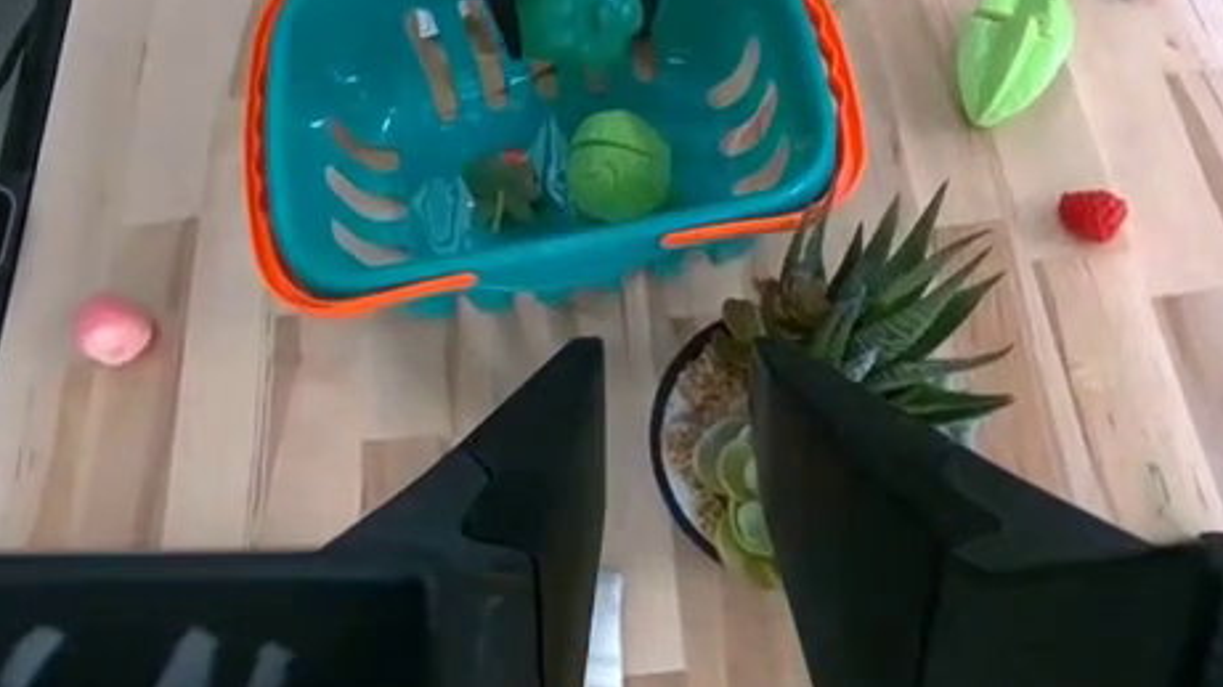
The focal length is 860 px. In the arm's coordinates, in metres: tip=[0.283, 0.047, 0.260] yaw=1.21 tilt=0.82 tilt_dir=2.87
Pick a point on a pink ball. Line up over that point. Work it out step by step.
Pink ball: pixel (115, 327)
Where the gripper would land: (696, 546)
Gap right in the picture ≈ -0.255 m
Gap up in the picture ≈ 0.096 m
Picture right, in the arm's axes = (cos(yaw), sin(yaw)) = (cos(1.21), sin(1.21)) = (0.353, 0.936)
Picture up, in the arm's axes = (-sin(yaw), cos(yaw)) = (-0.936, 0.353)
Move = gap right · picture right + gap up · picture up = -0.255 · (0.353, 0.936) + 0.096 · (-0.936, 0.353) = (-0.180, -0.205) m
New position = tip + move = (0.283, 0.047) + (-0.180, -0.205) = (0.103, -0.158) m
Distance to move = √((-0.180)² + (-0.205)²) = 0.273 m
Lined up to begin with (within 0.02 m)? 0.273 ≥ 0.02, so no
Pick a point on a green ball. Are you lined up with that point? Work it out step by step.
Green ball: pixel (622, 155)
Where the gripper would land: (696, 546)
Gap right in the picture ≈ -0.025 m
Gap up in the picture ≈ 0.162 m
Picture right, in the arm's axes = (cos(yaw), sin(yaw)) = (cos(1.21), sin(1.21)) = (0.353, 0.936)
Picture up, in the arm's axes = (-sin(yaw), cos(yaw)) = (-0.936, 0.353)
Move = gap right · picture right + gap up · picture up = -0.025 · (0.353, 0.936) + 0.162 · (-0.936, 0.353) = (-0.160, 0.034) m
New position = tip + move = (0.283, 0.047) + (-0.160, 0.034) = (0.123, 0.081) m
Distance to move = √((-0.160)² + 0.034²) = 0.164 m
Lined up (within 0.02 m)? 0.164 ≥ 0.02, so no
